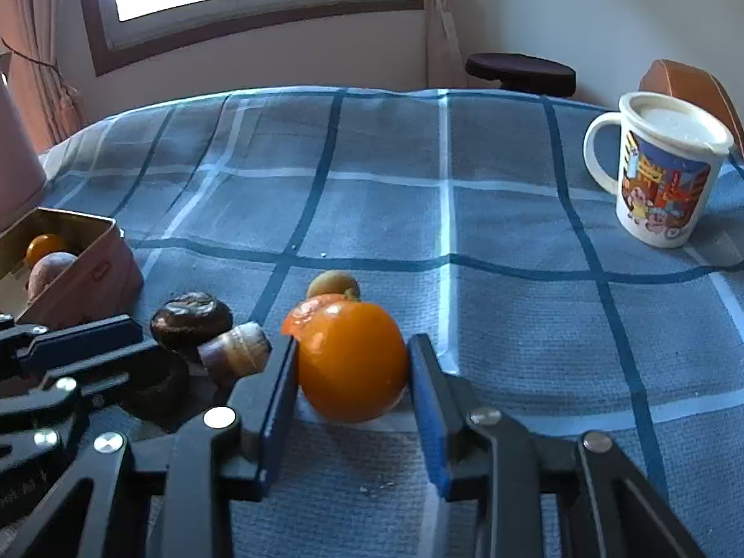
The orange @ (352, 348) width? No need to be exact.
33 mm.

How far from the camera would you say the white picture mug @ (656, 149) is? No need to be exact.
184 mm.

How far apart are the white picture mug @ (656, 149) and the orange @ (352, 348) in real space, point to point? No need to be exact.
235 mm.

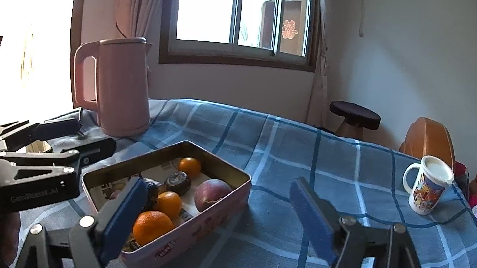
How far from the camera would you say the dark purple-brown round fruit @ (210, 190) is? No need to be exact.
236 mm.

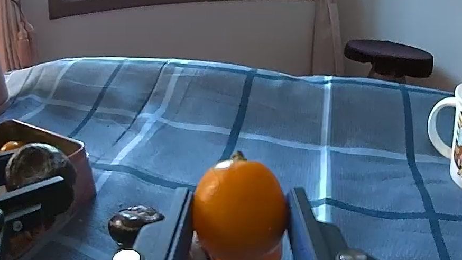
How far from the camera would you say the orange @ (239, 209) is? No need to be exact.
105 mm.

